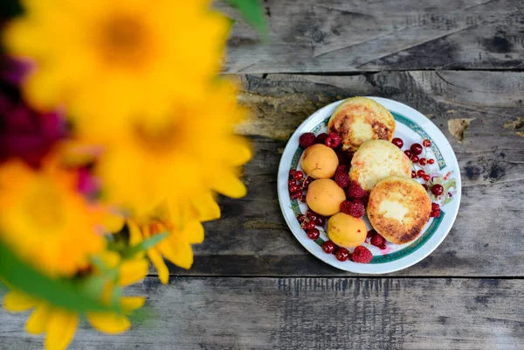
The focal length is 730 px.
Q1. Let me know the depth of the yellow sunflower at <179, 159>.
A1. 0.450 m

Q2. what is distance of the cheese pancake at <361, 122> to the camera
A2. 0.858 m

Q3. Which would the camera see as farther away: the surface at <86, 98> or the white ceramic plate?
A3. the white ceramic plate

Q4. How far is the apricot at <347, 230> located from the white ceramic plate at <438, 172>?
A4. 0.142 m

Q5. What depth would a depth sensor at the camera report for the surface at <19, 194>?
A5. 0.452 m

